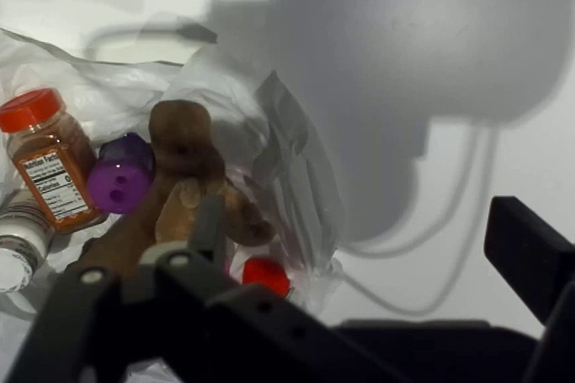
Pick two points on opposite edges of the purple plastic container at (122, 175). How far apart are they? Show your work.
Real size ~ 6.4 cm
Opposite edges: (106, 212), (138, 136)
Size in the image = sqrt((138 - 106)**2 + (212 - 136)**2) = 82 px
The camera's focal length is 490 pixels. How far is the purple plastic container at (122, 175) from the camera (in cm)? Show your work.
Depth = focal length * real size / size in the image = 490 * 6.4 / 82 = 38.2 cm
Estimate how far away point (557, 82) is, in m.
0.421
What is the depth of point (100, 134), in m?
0.389
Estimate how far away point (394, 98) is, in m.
0.411
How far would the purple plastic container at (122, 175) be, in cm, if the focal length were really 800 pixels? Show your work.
Depth = focal length * real size / size in the image = 800 * 6.4 / 82 = 62.4 cm
